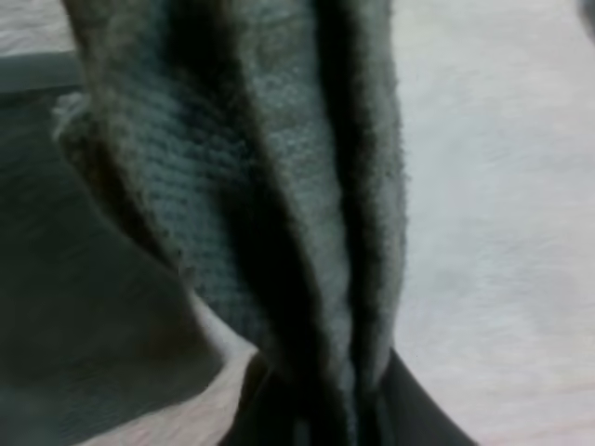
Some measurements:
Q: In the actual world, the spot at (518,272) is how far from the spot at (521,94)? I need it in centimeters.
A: 12.5 cm
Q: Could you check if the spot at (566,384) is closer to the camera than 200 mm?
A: Nope
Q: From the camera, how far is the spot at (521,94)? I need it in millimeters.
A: 401 mm
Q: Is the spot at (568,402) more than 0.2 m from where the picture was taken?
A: Yep
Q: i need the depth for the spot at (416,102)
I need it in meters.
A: 0.346 m
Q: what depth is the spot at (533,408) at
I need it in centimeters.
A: 40.1 cm
